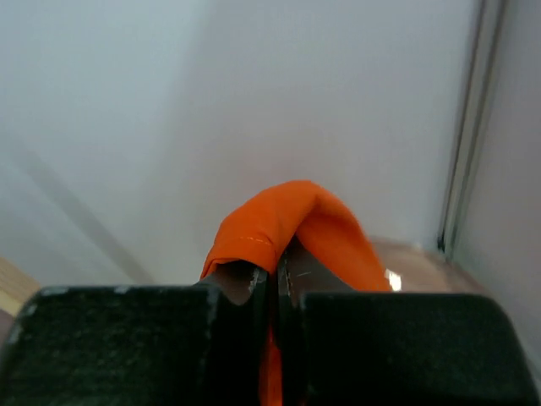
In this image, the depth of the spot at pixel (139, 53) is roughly 0.373 meters.
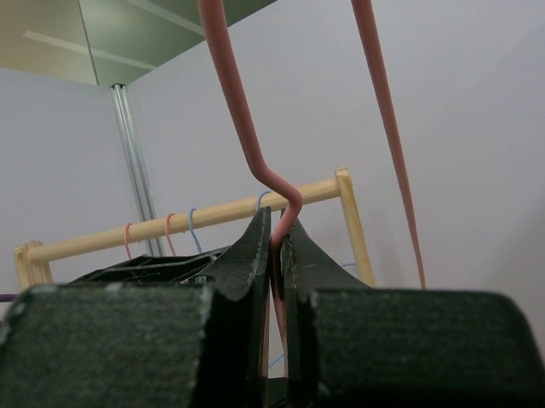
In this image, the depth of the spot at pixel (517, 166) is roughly 0.502 meters.
